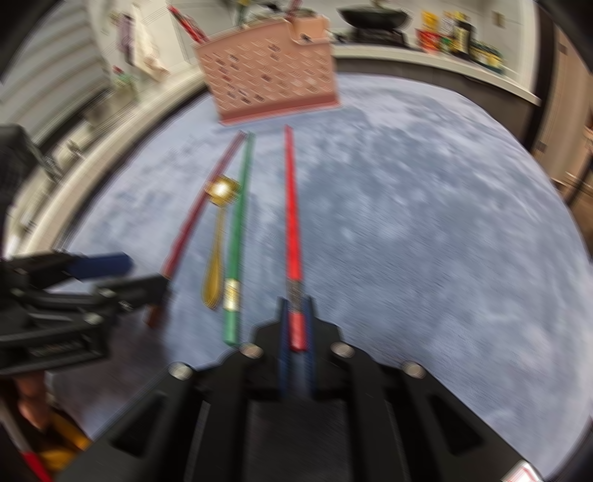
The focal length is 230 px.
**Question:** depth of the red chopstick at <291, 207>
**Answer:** 0.166m.

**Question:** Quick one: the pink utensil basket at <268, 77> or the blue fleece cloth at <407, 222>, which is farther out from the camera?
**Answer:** The pink utensil basket.

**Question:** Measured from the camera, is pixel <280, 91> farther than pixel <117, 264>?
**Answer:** Yep.

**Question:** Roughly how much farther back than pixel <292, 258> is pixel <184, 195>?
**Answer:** 0.066m.

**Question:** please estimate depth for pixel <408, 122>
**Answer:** 0.218m.

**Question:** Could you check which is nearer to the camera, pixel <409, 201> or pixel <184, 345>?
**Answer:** Pixel <184, 345>.

